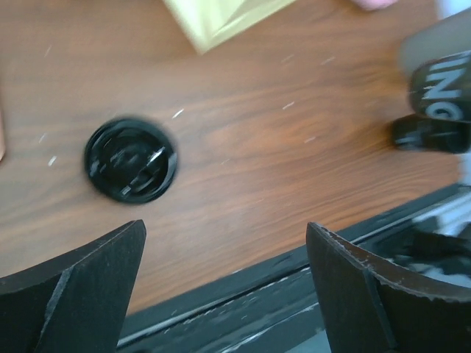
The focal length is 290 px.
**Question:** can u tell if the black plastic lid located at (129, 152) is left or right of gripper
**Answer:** left

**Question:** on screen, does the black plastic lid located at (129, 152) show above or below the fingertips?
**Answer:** above

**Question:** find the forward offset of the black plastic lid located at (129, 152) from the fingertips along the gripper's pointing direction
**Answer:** 13.8 cm

